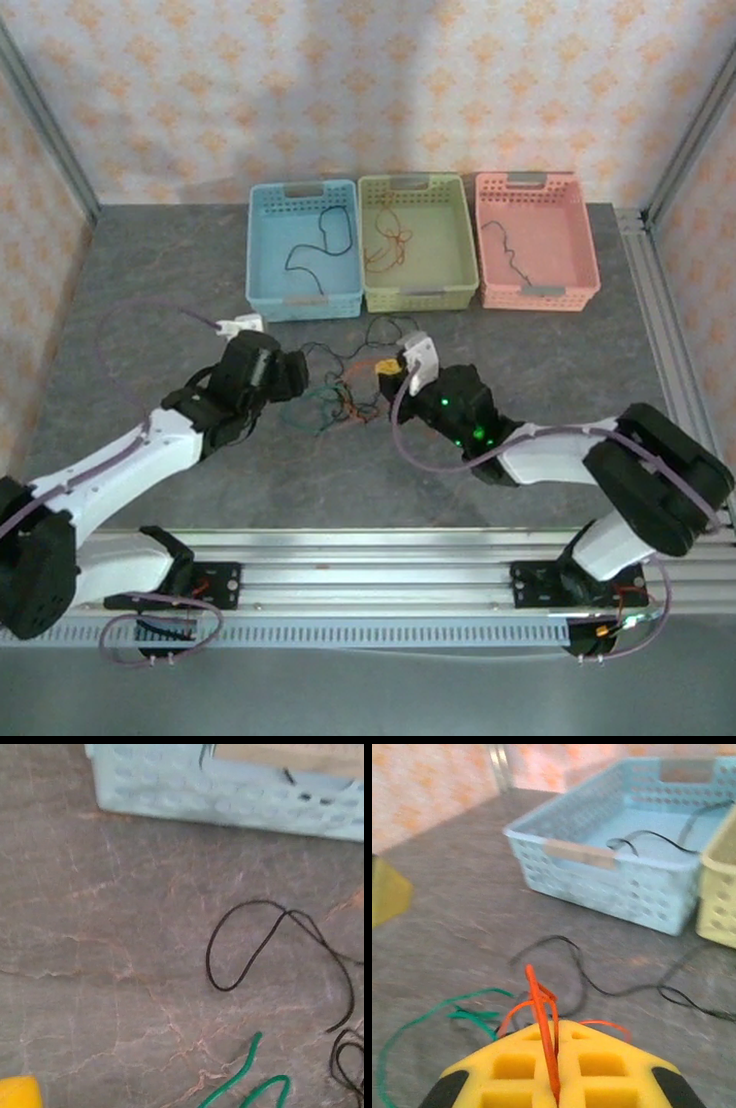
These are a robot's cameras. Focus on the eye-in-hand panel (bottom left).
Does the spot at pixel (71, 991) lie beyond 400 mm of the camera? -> No
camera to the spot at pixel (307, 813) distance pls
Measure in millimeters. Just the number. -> 243
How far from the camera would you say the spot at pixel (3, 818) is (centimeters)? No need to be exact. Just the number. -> 24
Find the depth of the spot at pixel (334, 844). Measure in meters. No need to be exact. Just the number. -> 0.27
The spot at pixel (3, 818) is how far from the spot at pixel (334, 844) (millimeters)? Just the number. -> 210
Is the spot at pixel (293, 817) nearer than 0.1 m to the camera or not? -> No
